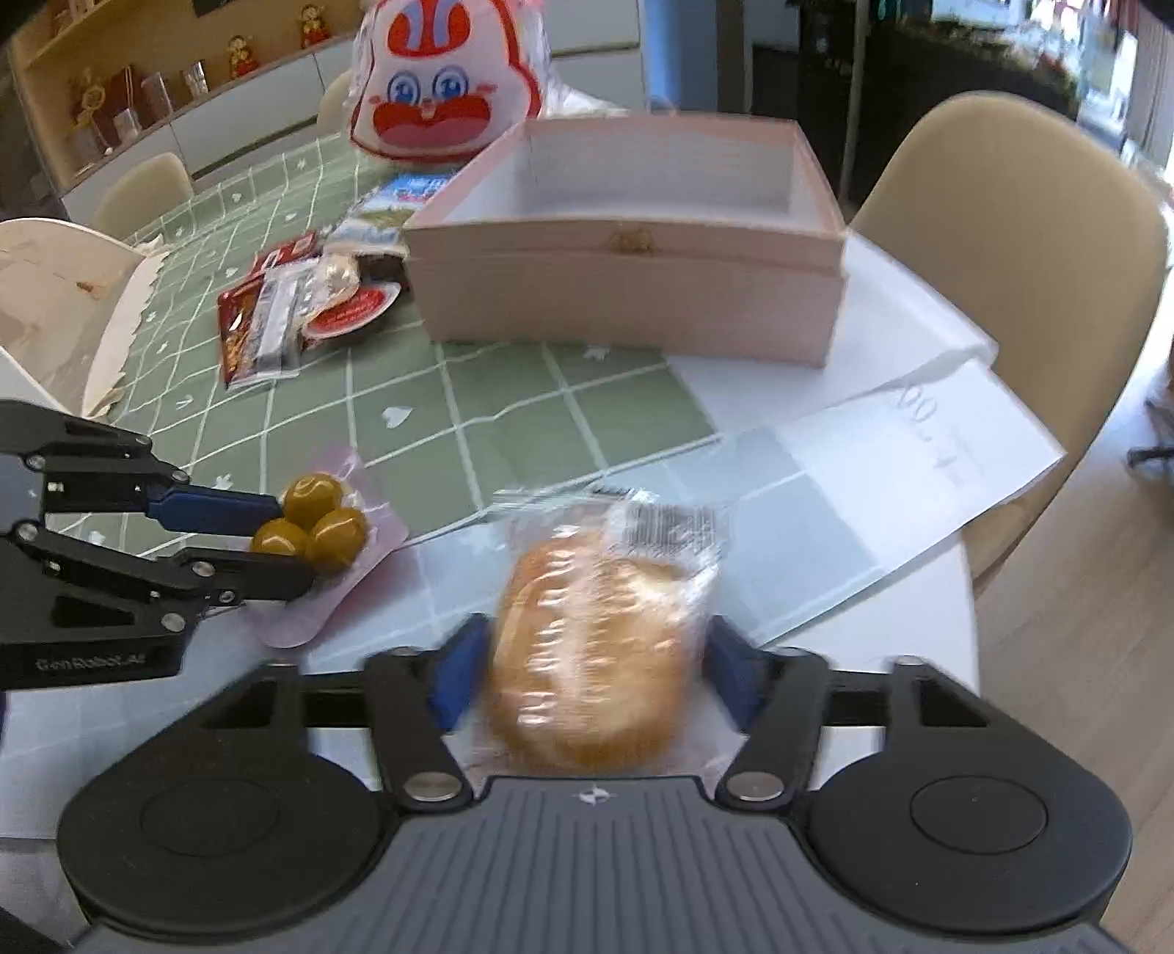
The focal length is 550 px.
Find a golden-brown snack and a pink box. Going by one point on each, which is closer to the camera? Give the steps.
Golden-brown snack: pixel (593, 657), depth ≈ 11.2 cm
Pink box: pixel (674, 233), depth ≈ 20.3 cm
Depths: 11.2 < 20.3
Closer to the camera: golden-brown snack
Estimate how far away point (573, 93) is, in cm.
58.7
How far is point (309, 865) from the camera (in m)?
0.040
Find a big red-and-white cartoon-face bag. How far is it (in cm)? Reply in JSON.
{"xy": [446, 74], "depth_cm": 38.1}
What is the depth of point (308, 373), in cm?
27.3
